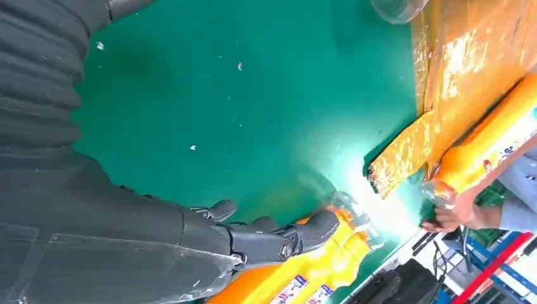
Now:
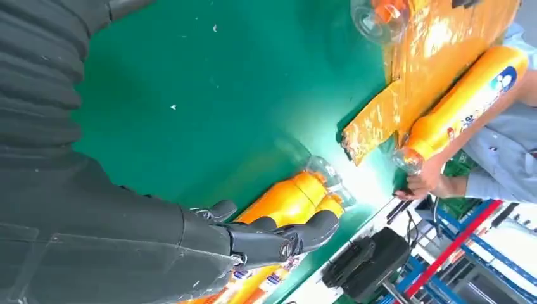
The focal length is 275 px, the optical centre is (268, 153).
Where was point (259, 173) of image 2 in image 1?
[281, 209]
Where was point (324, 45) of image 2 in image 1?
[354, 79]
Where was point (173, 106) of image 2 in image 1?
[193, 147]
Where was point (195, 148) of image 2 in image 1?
[215, 187]
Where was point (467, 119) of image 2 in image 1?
[506, 151]
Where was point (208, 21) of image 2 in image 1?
[233, 60]
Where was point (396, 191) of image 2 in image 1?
[424, 223]
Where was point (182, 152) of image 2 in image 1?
[200, 192]
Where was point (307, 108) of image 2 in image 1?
[333, 143]
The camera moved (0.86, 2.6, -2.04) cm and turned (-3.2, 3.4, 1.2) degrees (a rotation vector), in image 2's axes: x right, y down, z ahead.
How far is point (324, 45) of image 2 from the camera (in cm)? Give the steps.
Match in image 1: (354, 79)
Lens distortion: small
Without the rotation = (354, 79) rotated by (3.2, -3.4, -1.2) degrees = (336, 62)
Shift in y = 62 - 45 = 17 px
Pixels from centre = 62 - 153 = -91 px
Depth = (focal length * move down - pixels from centre * move ahead) / shift = (275 * 2.6 - (-91) * (-2.04)) / 17 = (715 - 185.64) / 17 = 529.36 / 17 = 31.1 cm
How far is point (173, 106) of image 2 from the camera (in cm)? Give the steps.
Match in image 1: (193, 147)
Lens distortion: small
Without the rotation = (193, 147) rotated by (3.2, -3.4, -1.2) degrees = (175, 133)
Shift in y = 133 - 106 = 27 px
Pixels from centre = 133 - 153 = -20 px
Depth = (focal length * move down - pixels from centre * move ahead) / shift = (275 * 2.6 - (-20) * (-2.04)) / 27 = (715 - 40.8) / 27 = 674.2 / 27 = 25.0 cm
